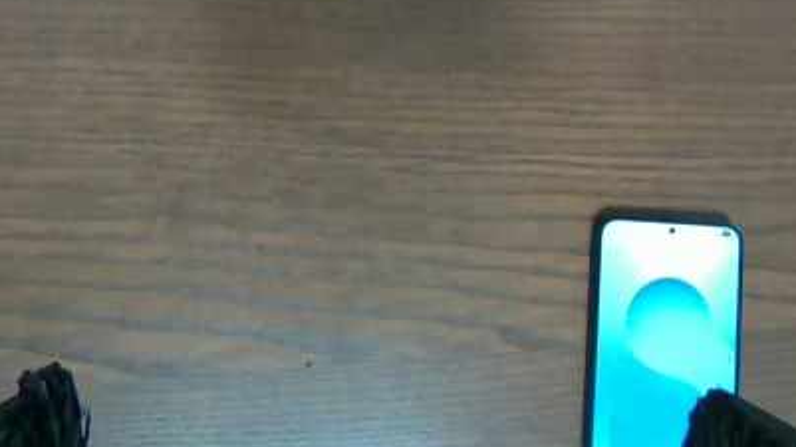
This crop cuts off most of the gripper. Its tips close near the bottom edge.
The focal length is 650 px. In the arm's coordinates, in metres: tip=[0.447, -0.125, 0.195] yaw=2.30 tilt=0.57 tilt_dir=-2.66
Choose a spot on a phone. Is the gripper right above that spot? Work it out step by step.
Phone: pixel (663, 308)
Going straight down, the gripper lands at: (310, 315)
Offset right in the image ≈ 0.167 m
Offset up in the image ≈ 0.004 m
Image right, in the arm's axes = (cos(yaw), sin(yaw)) = (cos(2.30), sin(2.30)) = (-0.666, 0.746)
Image up, in the arm's axes = (-sin(yaw), cos(yaw)) = (-0.746, -0.666)
Move = offset right × image right + offset up × image up = 0.167 × (-0.666, 0.746) + 0.004 × (-0.746, -0.666) = (-0.114, 0.122) m
Target = tip + move = (0.447, -0.125) + (-0.114, 0.122) = (0.333, -0.003) m
Length of the move = √((-0.114)² + 0.122²) = 0.167 m
Lined up (within 0.02 m)? 0.167 ≥ 0.02, so no
